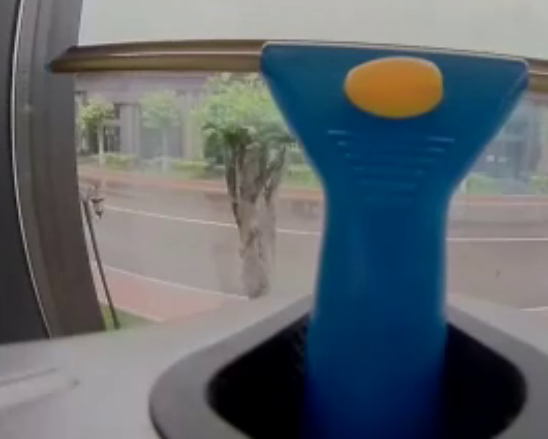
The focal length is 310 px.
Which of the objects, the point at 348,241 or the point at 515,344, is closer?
the point at 515,344

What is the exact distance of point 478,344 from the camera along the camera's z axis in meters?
0.06

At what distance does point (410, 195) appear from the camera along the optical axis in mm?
78

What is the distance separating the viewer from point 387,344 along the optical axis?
76 mm

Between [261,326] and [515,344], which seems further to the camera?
[261,326]

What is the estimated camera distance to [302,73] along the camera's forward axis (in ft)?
0.29

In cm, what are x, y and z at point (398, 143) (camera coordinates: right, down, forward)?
(3.4, -2.0, 8.0)

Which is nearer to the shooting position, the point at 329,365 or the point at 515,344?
the point at 515,344

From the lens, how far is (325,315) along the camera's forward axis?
84 mm

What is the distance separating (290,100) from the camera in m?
0.09

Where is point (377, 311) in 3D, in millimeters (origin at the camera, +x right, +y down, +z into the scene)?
(25, 24, 78)

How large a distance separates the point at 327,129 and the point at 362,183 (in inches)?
0.75

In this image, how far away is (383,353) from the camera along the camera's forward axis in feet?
0.25

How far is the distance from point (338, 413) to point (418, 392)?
0.068ft

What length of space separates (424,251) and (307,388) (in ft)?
0.16

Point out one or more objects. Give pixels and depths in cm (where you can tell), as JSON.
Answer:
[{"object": "handle", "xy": [383, 278], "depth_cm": 7.8}, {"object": "blade", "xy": [185, 56]}]

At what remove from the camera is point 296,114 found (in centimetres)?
9.1
